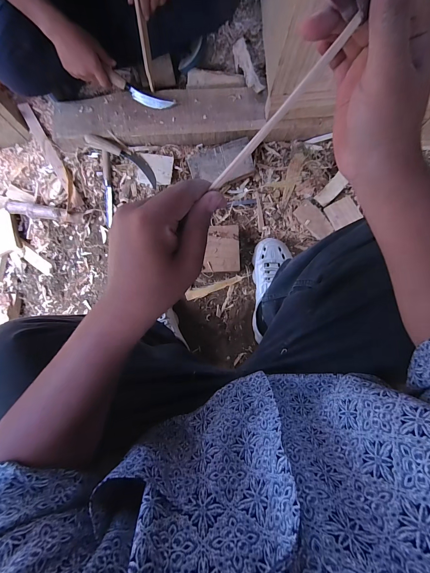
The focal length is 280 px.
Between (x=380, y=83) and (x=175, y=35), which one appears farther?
(x=175, y=35)

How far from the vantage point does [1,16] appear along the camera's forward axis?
1.901ft

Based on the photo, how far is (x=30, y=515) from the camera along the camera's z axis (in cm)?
21.8

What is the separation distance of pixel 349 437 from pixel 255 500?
106mm

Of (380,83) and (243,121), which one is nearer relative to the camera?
(380,83)

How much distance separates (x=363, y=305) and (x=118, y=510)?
0.333 metres

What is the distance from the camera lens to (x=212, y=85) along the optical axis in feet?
2.522

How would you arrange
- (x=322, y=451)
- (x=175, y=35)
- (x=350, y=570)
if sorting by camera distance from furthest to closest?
(x=175, y=35) > (x=322, y=451) > (x=350, y=570)

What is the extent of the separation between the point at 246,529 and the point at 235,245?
0.584 m

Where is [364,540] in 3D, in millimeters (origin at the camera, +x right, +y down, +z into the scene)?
(95, 162, 178)

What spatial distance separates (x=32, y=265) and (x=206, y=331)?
0.569 metres

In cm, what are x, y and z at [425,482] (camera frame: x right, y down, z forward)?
(14.7, 13.7, 19.5)

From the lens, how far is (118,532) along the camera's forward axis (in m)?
0.219

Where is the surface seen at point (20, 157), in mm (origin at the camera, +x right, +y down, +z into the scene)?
(-609, -405, 875)

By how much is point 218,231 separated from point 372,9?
552 millimetres

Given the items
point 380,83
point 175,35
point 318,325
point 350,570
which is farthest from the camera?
point 175,35

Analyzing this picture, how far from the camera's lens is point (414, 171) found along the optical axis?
21.7 cm

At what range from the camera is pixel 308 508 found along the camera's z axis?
7.88 inches

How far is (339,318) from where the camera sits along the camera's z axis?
360 millimetres

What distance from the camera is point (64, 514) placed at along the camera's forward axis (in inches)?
8.96

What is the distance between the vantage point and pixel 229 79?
76.7 cm

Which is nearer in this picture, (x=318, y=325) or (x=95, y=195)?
(x=318, y=325)

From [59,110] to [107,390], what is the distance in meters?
0.795
